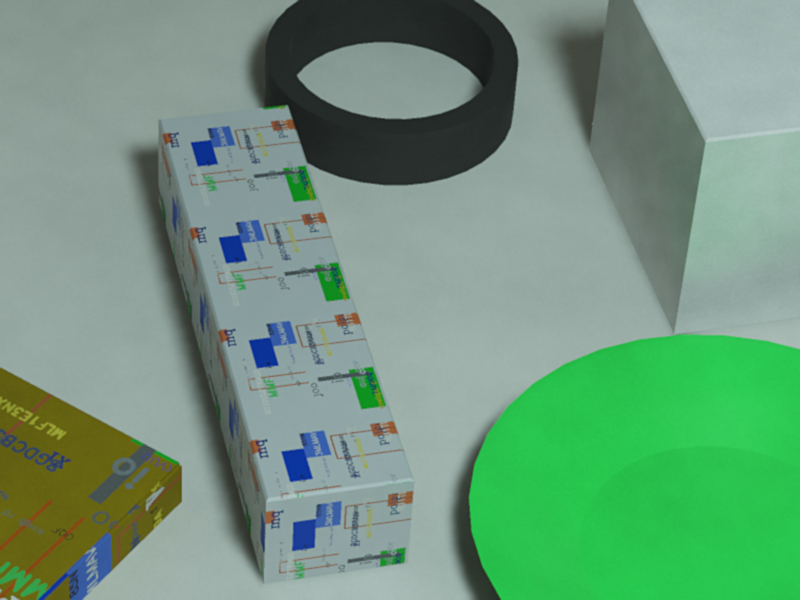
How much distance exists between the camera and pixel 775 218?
93.0cm

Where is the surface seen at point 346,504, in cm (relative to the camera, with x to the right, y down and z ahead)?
(-1.6, 6.2, 84.8)

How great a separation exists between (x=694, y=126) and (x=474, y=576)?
6.46 inches

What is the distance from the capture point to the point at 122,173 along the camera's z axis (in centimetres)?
100.5

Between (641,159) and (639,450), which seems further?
(641,159)

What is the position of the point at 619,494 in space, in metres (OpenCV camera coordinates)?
(0.070, 0.062, 0.895)

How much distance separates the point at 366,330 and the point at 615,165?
11.6 centimetres

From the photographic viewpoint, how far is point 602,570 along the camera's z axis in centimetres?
87.0

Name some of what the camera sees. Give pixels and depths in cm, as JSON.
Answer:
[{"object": "box", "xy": [283, 347], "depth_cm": 88.7}]

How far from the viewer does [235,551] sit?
0.87 metres

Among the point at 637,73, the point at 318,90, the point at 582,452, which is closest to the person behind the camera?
the point at 582,452

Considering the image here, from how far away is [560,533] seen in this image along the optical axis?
0.88m

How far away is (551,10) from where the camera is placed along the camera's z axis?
109.0 cm

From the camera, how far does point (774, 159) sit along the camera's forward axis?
91.1cm

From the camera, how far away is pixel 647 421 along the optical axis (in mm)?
913

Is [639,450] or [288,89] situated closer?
[639,450]

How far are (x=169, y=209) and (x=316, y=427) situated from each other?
0.14 meters

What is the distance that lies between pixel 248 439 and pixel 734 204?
185 millimetres
